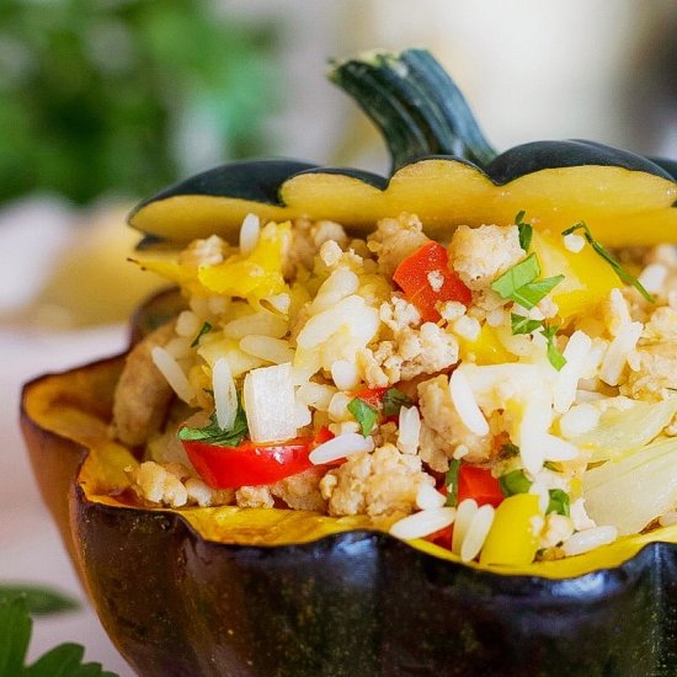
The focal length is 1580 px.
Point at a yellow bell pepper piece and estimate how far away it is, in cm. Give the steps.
Position in the image: (251, 268)
Opposite edges: (213, 292), (289, 236)
Span in the image = √((289 - 213)² + (292 - 236)²) = 94 px
True span ≈ 1.3 cm
Depth = focal length × true span / span in the image = 1580 × 1.3 / 94 = 21.9 cm
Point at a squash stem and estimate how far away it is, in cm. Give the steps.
Position in the image: (414, 106)
Opposite edges: (337, 62), (490, 160)
Span in the image = √((490 - 337)² + (160 - 62)²) = 182 px
True span ≈ 2.9 cm
Depth = focal length × true span / span in the image = 1580 × 2.9 / 182 = 25.2 cm
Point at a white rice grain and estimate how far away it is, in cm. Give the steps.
Position in the image: (570, 371)
Opposite edges: (558, 412), (582, 332)
Span in the image = √((582 - 558)² + (412 - 332)²) = 84 px
True span ≈ 1.1 cm
Depth = focal length × true span / span in the image = 1580 × 1.1 / 84 = 20.7 cm
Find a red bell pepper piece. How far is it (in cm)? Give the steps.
Position in the image: (252, 460)
Opposite edges: (195, 468), (332, 436)
Span in the image = √((332 - 195)² + (468 - 436)²) = 141 px
True span ≈ 1.8 cm
Depth = focal length × true span / span in the image = 1580 × 1.8 / 141 = 20.2 cm
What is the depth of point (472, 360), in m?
0.20
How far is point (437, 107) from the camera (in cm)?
25.1
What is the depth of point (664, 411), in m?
0.21
